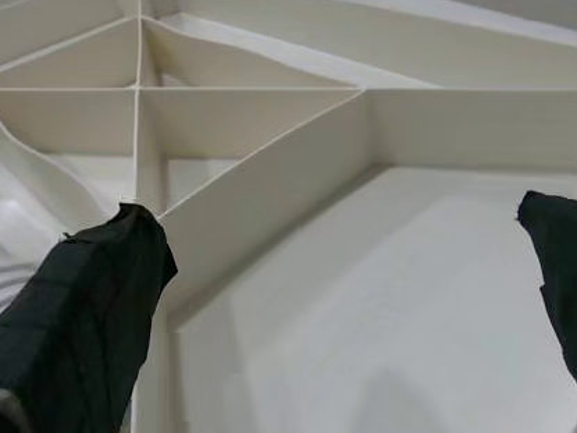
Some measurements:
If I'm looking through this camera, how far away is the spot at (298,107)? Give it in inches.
8.8in
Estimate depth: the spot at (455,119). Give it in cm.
21.0cm
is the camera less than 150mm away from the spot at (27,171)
No
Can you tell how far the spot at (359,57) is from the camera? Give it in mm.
294mm
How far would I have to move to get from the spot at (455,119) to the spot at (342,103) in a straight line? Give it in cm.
4.3cm
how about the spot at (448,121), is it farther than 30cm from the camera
No
